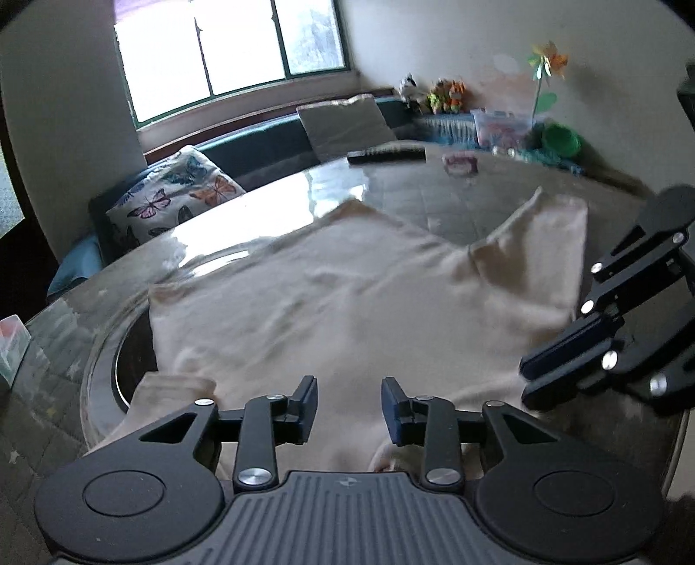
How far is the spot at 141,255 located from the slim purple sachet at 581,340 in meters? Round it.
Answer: Not visible.
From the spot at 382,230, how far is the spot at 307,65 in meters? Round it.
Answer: Around 3.01m.
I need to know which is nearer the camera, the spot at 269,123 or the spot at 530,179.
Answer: The spot at 530,179.
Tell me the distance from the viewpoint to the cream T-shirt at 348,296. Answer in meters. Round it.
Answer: Around 0.27m.
